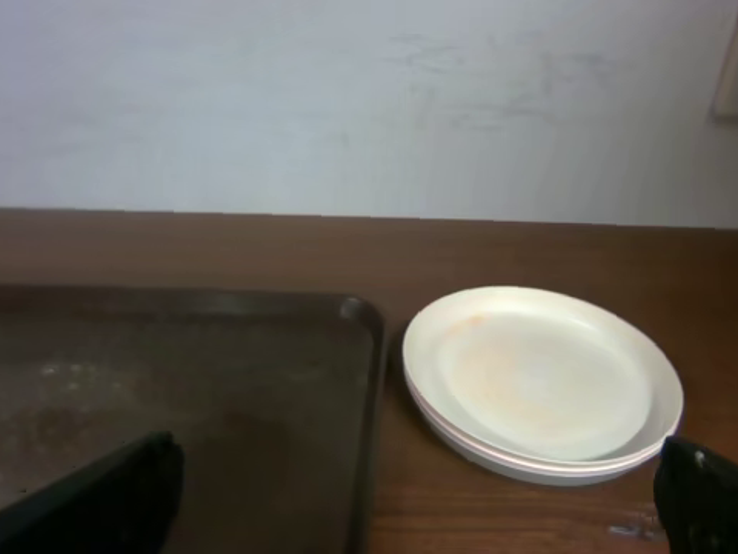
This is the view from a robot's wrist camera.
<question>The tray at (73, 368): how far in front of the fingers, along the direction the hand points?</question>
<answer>It's 8.9 inches.</answer>
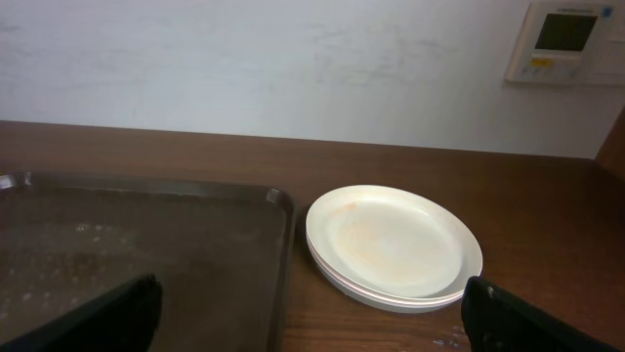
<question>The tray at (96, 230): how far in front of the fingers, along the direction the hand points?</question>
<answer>It's 8.9 inches.</answer>
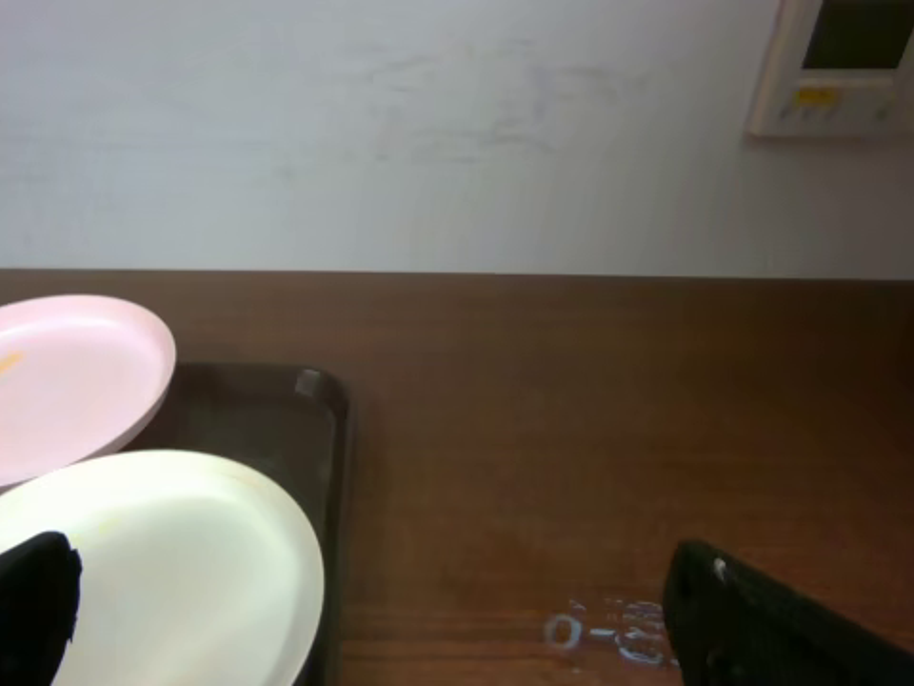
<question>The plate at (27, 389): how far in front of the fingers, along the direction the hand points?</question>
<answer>It's 11.6 inches.</answer>
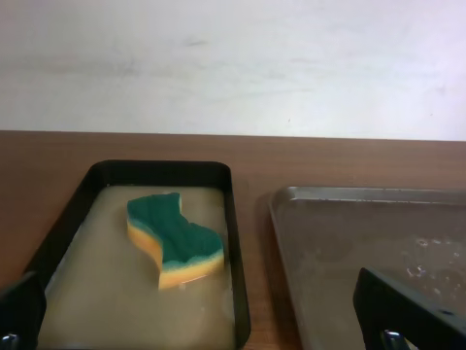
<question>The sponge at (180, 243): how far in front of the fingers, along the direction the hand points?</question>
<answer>It's 7.0 inches.</answer>
